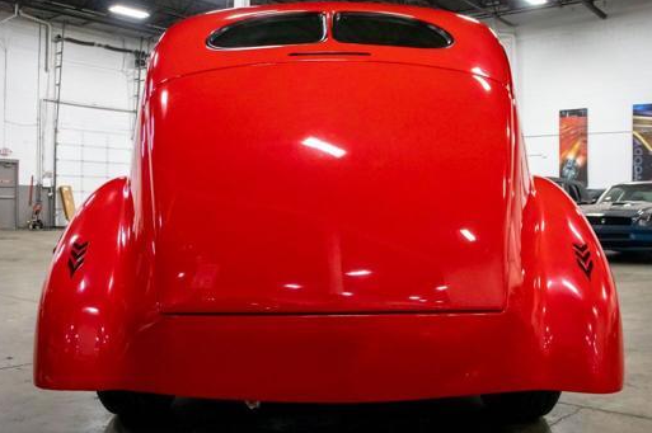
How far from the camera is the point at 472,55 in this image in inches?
81.5

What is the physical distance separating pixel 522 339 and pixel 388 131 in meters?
0.69

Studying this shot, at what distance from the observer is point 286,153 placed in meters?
1.77

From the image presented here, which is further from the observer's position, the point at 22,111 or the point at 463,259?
the point at 22,111

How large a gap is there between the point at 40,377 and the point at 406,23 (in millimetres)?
1648

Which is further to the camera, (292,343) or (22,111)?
(22,111)

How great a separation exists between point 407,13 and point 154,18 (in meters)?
19.7

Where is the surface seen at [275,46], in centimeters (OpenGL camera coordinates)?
(-17, 56, -204)

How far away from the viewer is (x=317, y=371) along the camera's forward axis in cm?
161

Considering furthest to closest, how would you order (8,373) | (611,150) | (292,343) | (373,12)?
1. (611,150)
2. (8,373)
3. (373,12)
4. (292,343)

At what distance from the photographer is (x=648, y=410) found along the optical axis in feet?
8.46

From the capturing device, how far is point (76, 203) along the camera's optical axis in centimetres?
1909

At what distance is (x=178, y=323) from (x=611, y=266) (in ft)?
27.0

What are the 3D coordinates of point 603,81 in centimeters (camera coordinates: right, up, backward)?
(797, 387, -1799)

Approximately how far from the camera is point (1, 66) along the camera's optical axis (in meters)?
17.7

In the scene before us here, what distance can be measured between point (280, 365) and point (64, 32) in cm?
2027

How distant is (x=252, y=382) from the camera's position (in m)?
1.62

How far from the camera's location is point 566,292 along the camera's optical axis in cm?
180

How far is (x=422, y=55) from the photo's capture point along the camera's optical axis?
6.61 ft

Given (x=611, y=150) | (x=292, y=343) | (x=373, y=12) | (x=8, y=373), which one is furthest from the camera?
(x=611, y=150)

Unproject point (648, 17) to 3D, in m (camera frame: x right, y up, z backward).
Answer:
(8.98, 5.55, -17.42)

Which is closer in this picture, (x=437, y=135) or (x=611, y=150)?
(x=437, y=135)

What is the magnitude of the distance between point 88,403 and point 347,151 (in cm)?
169
